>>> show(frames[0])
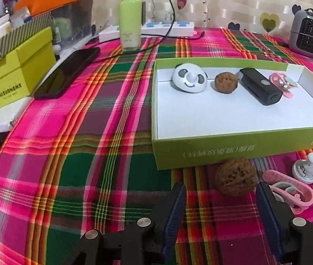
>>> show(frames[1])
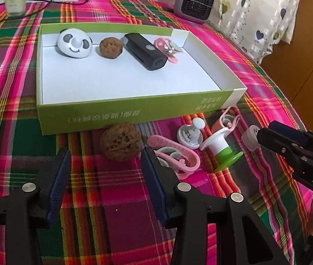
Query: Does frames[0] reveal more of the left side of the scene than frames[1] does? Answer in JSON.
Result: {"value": "yes"}
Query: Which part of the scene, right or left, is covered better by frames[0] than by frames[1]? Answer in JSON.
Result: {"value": "left"}
